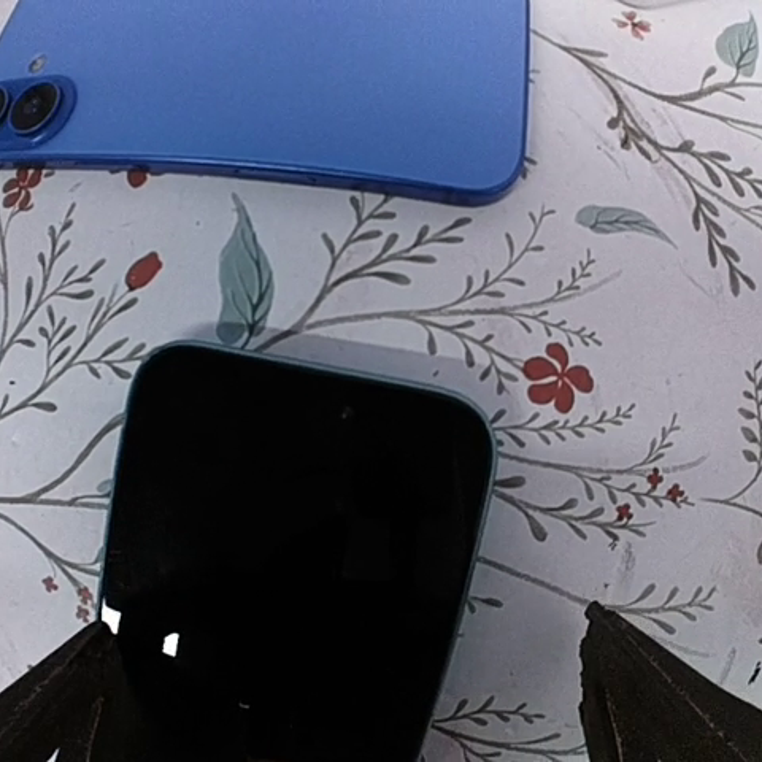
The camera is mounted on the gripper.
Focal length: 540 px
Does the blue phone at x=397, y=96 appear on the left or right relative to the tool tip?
Right.
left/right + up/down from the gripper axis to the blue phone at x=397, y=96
Right: 1.0 cm and up: 9.7 cm.
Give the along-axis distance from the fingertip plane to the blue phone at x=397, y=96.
5.8 cm.
